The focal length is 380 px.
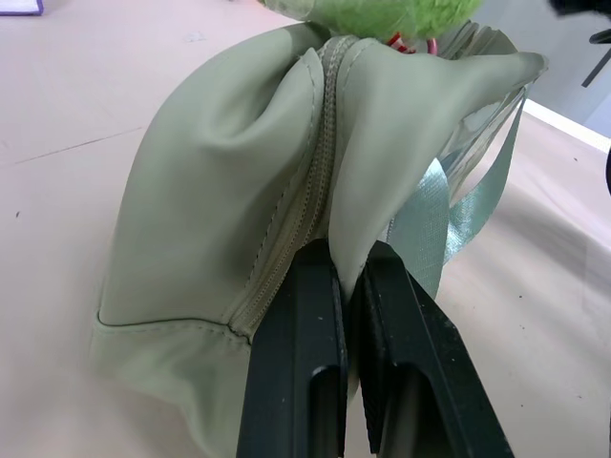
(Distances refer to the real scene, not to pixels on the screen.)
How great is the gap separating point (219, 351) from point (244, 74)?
0.076 metres

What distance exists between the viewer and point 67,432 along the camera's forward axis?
120 mm

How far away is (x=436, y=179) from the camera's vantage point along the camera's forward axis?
0.350 feet

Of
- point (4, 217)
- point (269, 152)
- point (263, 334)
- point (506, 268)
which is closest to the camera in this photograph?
point (263, 334)

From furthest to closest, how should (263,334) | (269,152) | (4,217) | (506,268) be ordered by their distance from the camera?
(506,268)
(4,217)
(269,152)
(263,334)

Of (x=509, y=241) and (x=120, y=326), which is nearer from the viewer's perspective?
(x=120, y=326)

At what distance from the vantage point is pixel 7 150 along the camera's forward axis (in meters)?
0.235

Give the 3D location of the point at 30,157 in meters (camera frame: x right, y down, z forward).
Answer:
(-0.176, -0.046, 0.237)

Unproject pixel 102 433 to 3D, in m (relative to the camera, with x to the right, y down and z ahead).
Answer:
(-0.065, 0.065, 0.118)

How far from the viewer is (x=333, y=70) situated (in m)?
0.087

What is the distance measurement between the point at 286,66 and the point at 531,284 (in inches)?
10.47

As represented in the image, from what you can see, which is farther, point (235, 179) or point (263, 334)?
point (235, 179)

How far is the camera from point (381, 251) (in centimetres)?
7.7

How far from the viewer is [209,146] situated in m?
0.085

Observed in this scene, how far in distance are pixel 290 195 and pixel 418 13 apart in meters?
0.059

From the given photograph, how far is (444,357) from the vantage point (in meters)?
0.060

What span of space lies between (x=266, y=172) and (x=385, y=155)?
0.029m

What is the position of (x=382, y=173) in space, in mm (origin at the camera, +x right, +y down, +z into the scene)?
(15, -11, 73)

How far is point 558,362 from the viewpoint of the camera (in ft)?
0.753

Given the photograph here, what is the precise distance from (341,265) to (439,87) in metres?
0.047

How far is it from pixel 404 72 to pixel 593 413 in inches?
9.14

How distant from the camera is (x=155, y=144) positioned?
88 millimetres

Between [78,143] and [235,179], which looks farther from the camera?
[78,143]
